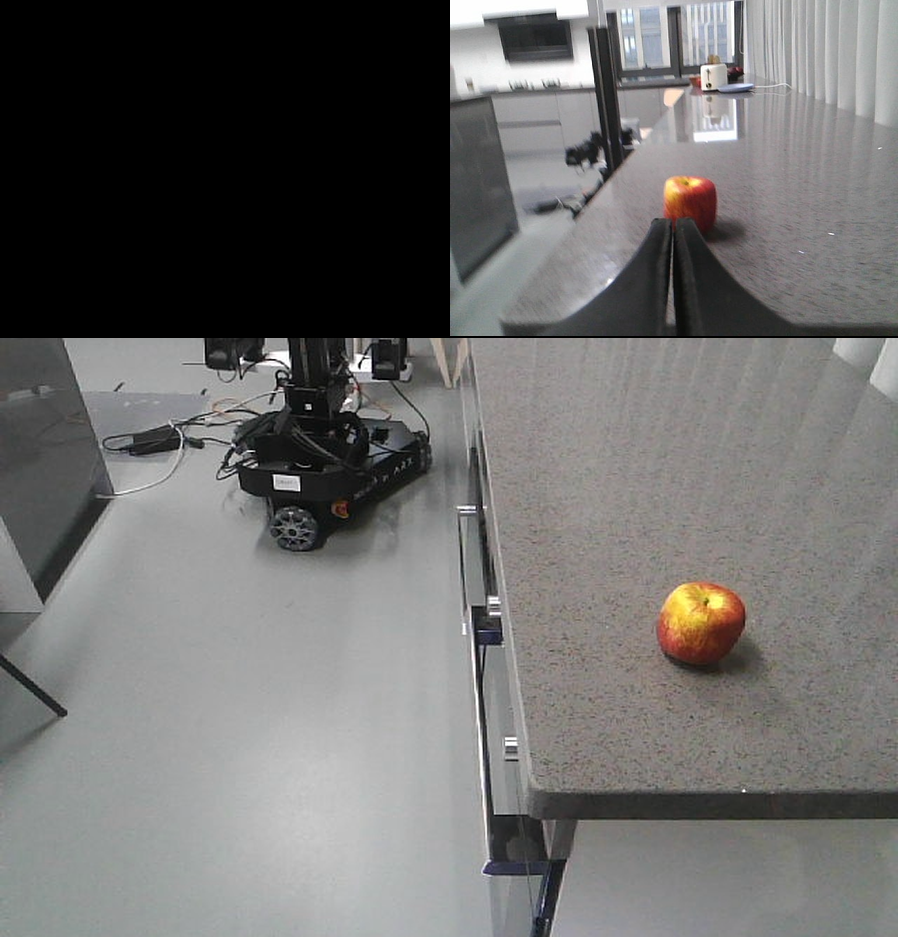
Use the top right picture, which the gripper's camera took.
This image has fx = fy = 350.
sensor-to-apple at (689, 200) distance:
39.0 centimetres.
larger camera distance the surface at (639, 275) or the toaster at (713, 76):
The toaster at (713, 76).
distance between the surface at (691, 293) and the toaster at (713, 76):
225.5 centimetres.
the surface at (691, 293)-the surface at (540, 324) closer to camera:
The surface at (691, 293).
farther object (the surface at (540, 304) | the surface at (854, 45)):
The surface at (854, 45).
